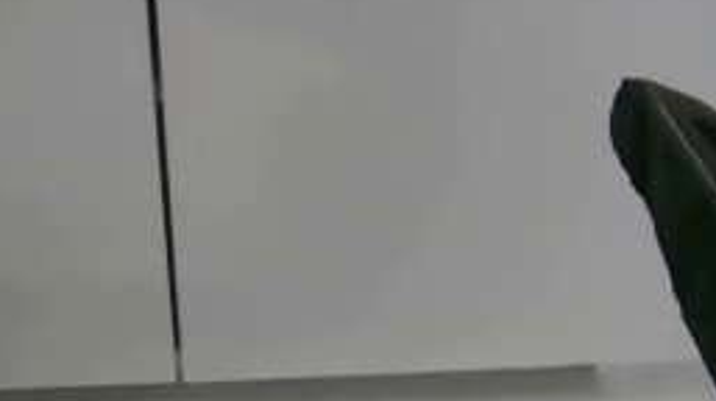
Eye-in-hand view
**I need to know which of pixel (636, 23) and pixel (558, 288) is farther from the camera. Tell me briefly.**
Probably pixel (558, 288).

**So how far away from us is pixel (611, 15) in this picture? Roughly is fine. Tell me briefly.**
42 cm from the camera.

**For my depth test, please say which of pixel (143, 190) and pixel (527, 394) is the farther object. Answer in a sentence.**
The farther one is pixel (527, 394).

**In the actual world, pixel (611, 15) is how far from pixel (527, 394)? Roughly is fine. Tell me briefly.**
~44 cm

**Distance of pixel (422, 190) from the lens? Roughly is fine. Answer in a sentence.**
I'd say 50 cm.

**How far away does pixel (232, 154) sit from the point where this was shot? Roughly is fine. Answer in a sentence.**
Pixel (232, 154) sits about 46 cm away.

